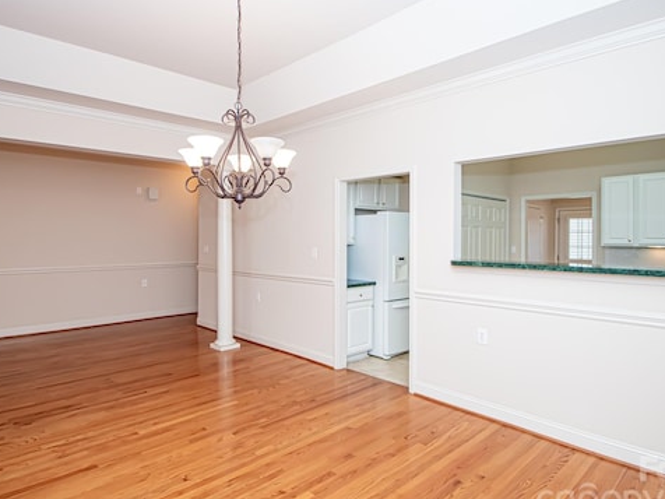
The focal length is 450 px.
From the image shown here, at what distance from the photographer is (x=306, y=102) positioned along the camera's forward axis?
13.7 ft

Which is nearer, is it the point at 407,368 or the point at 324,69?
the point at 324,69

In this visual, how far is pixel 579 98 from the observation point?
9.39 feet

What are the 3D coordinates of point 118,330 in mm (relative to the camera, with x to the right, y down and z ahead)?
(-3114, 1171, 6550)

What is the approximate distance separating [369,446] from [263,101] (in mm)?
3441

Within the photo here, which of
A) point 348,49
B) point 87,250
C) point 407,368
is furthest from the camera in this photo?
point 87,250

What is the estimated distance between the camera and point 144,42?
12.2 ft

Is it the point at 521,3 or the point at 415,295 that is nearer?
the point at 521,3

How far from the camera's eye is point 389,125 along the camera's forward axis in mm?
4033

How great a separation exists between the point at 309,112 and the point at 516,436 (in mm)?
3281

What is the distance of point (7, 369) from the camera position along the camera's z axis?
15.3 feet

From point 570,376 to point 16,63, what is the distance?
486 centimetres

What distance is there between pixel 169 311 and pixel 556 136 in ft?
21.7

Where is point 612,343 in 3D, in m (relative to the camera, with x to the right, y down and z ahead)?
(1.75, 0.58, 2.79)

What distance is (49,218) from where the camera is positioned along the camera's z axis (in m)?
6.37

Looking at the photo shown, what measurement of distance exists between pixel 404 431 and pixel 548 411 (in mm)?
997

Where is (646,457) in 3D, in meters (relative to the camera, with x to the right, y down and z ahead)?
(1.87, 1.24, 2.67)

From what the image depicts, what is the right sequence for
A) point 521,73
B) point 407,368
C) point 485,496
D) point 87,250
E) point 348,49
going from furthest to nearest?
point 87,250 → point 407,368 → point 348,49 → point 521,73 → point 485,496

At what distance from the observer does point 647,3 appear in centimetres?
234

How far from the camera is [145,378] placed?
441 cm

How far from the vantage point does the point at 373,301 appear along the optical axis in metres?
5.08

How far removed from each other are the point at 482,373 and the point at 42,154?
20.7 feet

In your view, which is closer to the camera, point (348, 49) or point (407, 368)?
point (348, 49)
